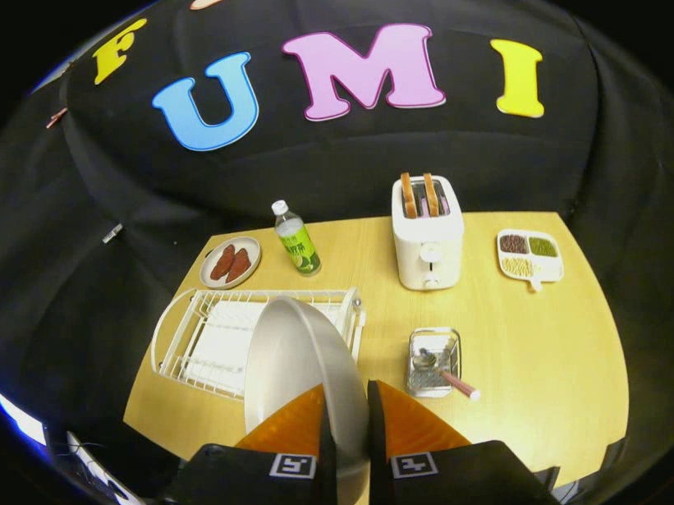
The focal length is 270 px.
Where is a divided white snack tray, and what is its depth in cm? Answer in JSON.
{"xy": [529, 256], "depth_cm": 48.4}
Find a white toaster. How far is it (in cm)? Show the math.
Position in the image: (427, 234)
Endpoints: (393, 233), (464, 229)
Apparent span = sqrt((464 - 393)^2 + (233 - 229)^2) = 71 px
Actual span: about 11.4 cm
Distance = focal length * actual span / apparent span = 270 * 11.4 / 71 = 43.4 cm
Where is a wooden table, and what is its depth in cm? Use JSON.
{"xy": [547, 356], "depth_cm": 35.1}
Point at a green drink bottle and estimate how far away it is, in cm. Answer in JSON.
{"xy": [296, 239], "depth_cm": 51.8}
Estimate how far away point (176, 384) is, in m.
0.473
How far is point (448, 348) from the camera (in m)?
0.375
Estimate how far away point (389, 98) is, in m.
0.492
